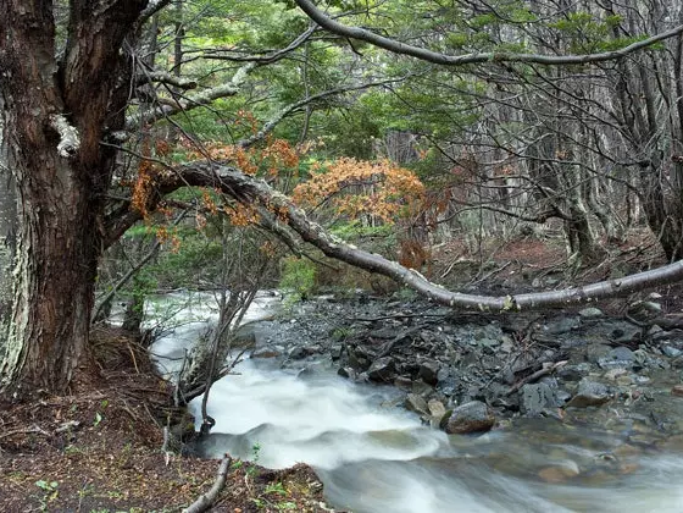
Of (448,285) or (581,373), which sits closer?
(581,373)

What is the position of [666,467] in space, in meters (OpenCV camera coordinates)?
(3.44, 2.22, 5.86)

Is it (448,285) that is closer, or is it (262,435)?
(262,435)

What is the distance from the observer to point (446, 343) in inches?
368

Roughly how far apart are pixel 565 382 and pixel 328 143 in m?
6.50

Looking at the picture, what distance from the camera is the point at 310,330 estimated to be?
11.9m

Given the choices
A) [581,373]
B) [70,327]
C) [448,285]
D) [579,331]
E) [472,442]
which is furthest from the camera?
[448,285]

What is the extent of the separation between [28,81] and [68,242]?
45.7 inches

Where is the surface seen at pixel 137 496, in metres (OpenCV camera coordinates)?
(-1.16, 1.36, 3.11)

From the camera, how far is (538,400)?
7.25 metres

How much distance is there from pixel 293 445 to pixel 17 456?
3.92 meters

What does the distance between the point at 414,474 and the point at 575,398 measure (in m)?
2.53

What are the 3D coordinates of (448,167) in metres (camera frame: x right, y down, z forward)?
(2.20, -1.83, 11.39)

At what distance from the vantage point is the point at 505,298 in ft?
8.94

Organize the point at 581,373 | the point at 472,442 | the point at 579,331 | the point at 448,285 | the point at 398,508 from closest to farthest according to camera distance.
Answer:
the point at 398,508
the point at 472,442
the point at 581,373
the point at 579,331
the point at 448,285

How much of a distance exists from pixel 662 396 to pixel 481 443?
8.55 feet

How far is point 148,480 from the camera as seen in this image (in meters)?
3.34

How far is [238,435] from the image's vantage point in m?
6.99

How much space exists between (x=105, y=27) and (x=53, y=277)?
1.84 metres

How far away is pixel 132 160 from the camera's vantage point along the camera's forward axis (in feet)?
16.3

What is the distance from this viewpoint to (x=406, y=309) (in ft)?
40.4

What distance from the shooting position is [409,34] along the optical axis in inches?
422
